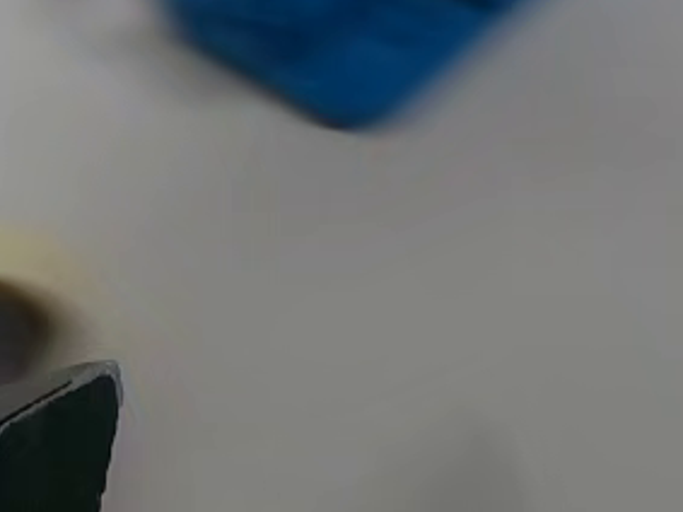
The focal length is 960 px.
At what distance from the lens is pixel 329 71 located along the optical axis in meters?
0.22

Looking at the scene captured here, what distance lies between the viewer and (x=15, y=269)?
15.8 centimetres

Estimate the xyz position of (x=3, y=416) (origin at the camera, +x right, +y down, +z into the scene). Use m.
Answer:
(-0.027, 0.013, 0.076)

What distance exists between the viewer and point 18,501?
0.244 feet

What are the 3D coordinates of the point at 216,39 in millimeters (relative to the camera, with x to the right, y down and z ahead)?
(-30, -51, 228)

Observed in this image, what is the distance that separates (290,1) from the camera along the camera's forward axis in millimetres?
212

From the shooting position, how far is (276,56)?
221mm

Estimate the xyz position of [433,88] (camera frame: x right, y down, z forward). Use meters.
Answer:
(0.021, -0.039, 0.225)

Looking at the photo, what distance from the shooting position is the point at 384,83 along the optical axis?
0.22 metres

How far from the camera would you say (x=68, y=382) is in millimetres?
91

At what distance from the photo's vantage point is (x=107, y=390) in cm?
9.8

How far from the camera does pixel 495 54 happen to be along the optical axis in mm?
232
